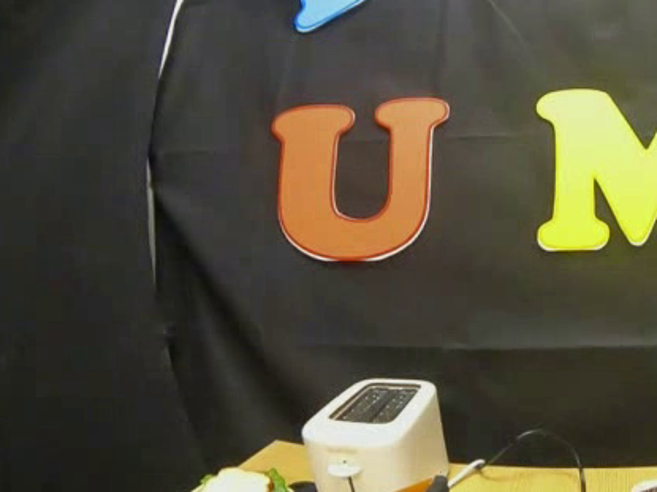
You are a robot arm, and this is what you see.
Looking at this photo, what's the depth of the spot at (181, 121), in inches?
Approximately 38in.
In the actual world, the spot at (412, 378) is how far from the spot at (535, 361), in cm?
About 21cm, straight-line.
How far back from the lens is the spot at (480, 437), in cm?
It's roughly 76cm from the lens.
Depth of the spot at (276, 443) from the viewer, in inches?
About 33in.
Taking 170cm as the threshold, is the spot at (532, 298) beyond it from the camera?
No
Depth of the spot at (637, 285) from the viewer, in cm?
Approximately 65cm.
